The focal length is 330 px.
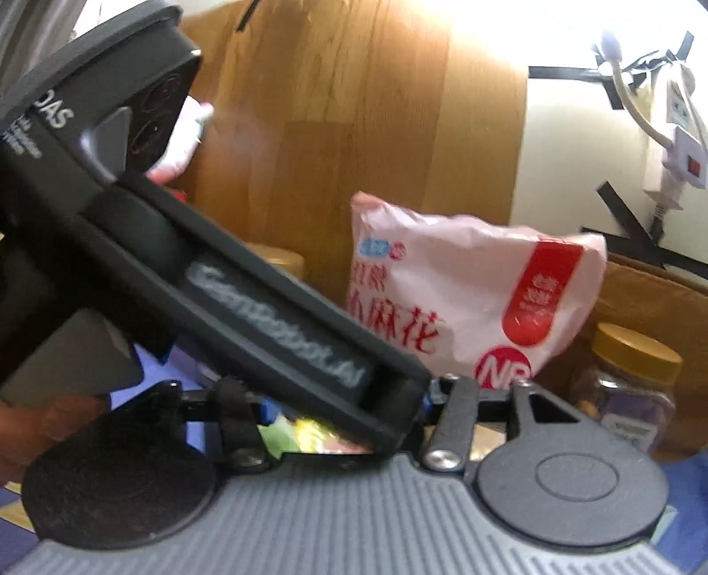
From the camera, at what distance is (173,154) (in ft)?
1.18

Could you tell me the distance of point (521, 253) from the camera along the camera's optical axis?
23.4 cm

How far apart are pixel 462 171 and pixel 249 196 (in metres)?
0.26

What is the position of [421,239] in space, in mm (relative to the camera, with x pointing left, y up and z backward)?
(-62, 35, -265)

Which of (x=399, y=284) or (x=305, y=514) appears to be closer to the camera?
(x=305, y=514)

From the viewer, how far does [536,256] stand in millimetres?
230

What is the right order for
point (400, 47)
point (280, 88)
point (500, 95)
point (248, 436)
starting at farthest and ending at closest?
point (280, 88) > point (400, 47) > point (500, 95) > point (248, 436)

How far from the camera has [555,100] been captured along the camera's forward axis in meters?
0.25

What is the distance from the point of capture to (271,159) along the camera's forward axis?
37.8 centimetres

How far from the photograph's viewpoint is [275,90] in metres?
0.36

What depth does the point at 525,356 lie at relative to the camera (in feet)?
0.70

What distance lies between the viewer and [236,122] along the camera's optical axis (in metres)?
0.40

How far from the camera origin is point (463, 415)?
72mm

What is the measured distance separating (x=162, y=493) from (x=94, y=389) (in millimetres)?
59

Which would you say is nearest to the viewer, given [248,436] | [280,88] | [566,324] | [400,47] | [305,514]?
[305,514]

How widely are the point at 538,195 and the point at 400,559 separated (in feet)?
1.07

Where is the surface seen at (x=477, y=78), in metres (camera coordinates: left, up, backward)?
(-0.137, 0.212, -0.274)

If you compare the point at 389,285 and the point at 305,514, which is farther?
the point at 389,285

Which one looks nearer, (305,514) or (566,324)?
(305,514)

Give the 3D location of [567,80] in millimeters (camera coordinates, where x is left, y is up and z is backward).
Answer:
(-237, 216, -241)

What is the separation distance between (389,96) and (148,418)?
13.82 inches

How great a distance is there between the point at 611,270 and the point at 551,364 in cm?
11.1

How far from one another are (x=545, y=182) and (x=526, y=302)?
13.2 centimetres
